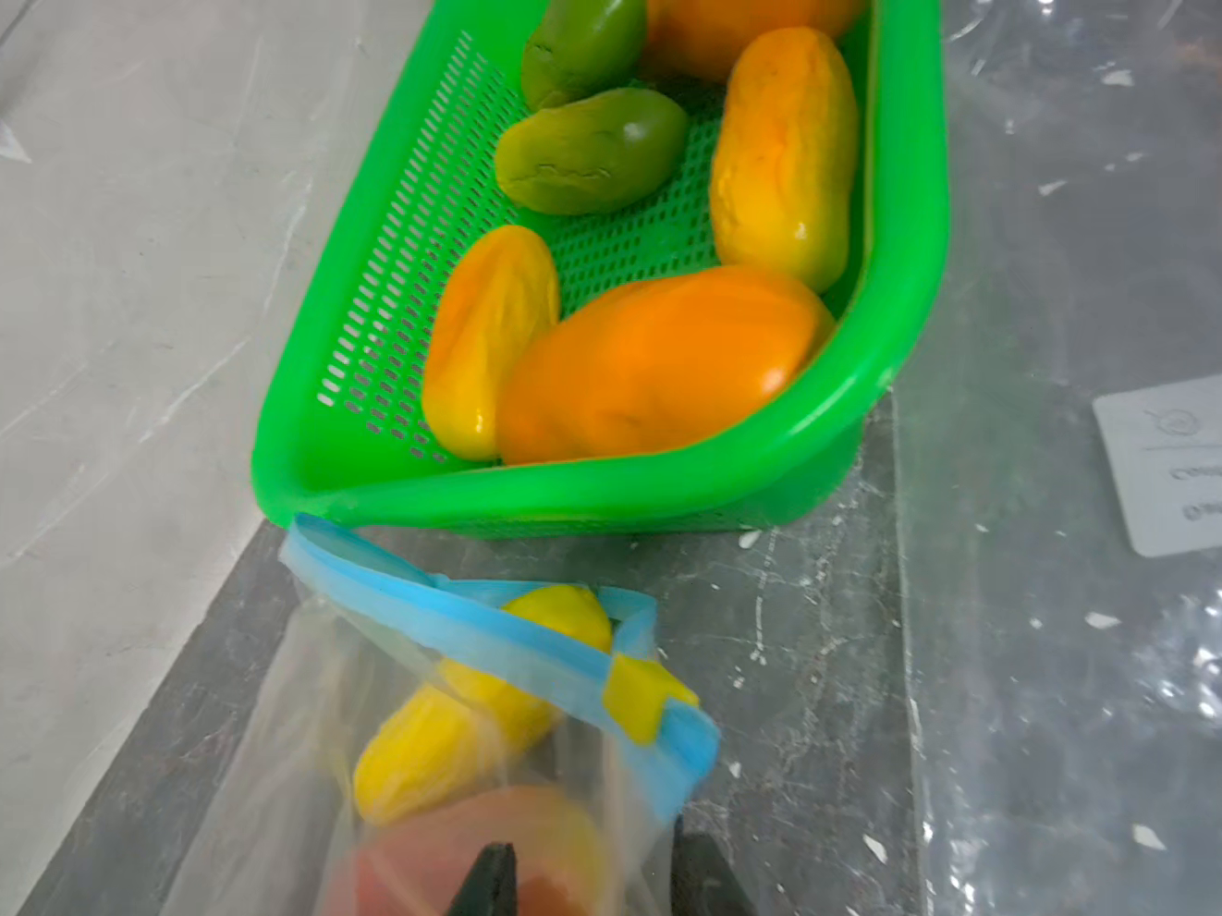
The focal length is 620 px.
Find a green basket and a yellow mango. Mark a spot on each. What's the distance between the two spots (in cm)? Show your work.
Green basket: at (351, 459), depth ~ 28.8 cm
Yellow mango: at (499, 298), depth ~ 29.7 cm
Offset across the image ~ 9.9 cm
Depth offset = 29.7 - 28.8 = 0.9 cm
Straight-line distance = sqrt(offset across the image**2 + depth offset**2) = sqrt(9.9**2 + 0.9**2) = 9.9 cm
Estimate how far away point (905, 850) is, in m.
0.173
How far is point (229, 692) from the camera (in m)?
0.378
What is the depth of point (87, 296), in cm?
37.0
